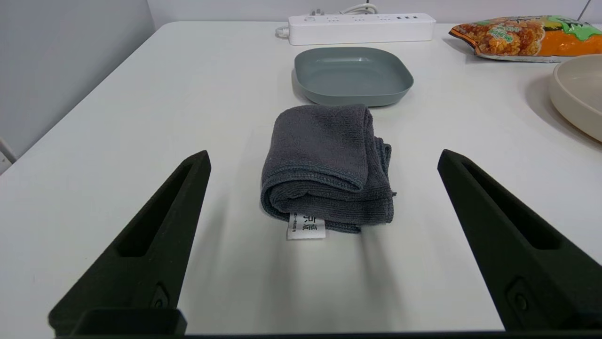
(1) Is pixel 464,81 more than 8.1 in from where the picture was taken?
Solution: yes
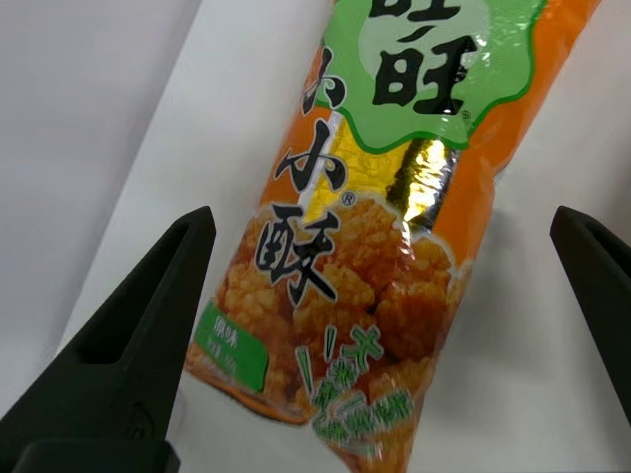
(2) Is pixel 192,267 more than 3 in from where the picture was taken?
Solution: yes
